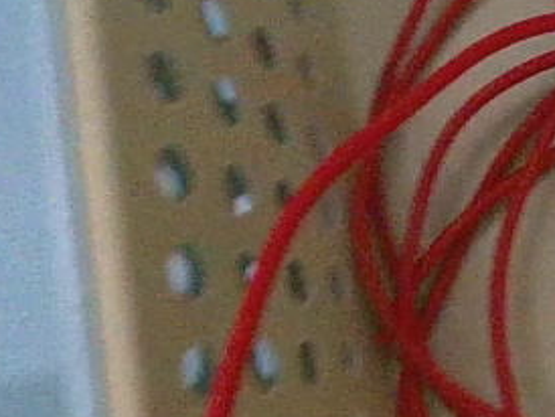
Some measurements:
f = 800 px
(1) How much distance separates the camera from the spot at pixel <171, 63> in metres?
Solution: 0.129 metres
(2) Which would the camera see as farther away: the spot at pixel <150, 45> or the spot at pixel <282, 59>?
Solution: The spot at pixel <282, 59>
(3) camera to the spot at pixel <511, 399> distance pls
Report lengths in metres.
Solution: 0.148 metres
(4) camera to the spot at pixel <450, 337> distance pls
Report lengths in metres.
Solution: 0.166 metres
(5) Compared with the spot at pixel <193, 328>, is the spot at pixel <231, 112> farther from the camera? (yes/no)
Solution: Yes
(6) Calculate the distance from the spot at pixel <231, 112> to the spot at pixel <511, 399>. Report lengths in metres.
Solution: 0.075 metres
(7) How far from the spot at pixel <450, 337> is the spot at pixel <150, 45> in metres?
Solution: 0.085 metres
